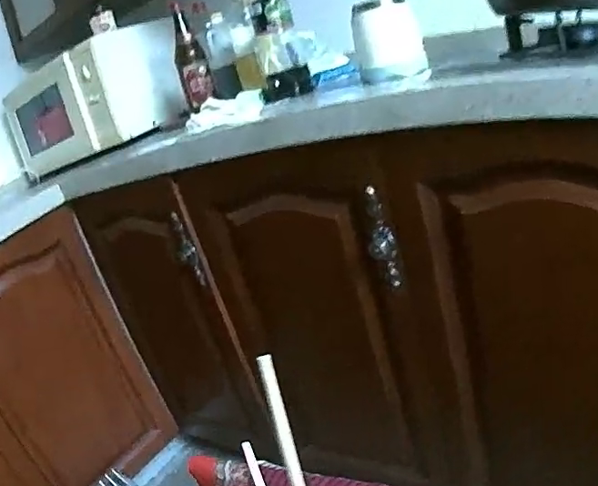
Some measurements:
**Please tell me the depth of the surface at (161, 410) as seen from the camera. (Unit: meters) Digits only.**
1.385

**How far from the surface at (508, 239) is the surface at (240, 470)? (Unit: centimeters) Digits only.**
40.9

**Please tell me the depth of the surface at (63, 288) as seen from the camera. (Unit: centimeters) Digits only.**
118.6

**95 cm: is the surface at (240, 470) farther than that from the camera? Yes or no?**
no

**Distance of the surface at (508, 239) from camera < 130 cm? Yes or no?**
yes

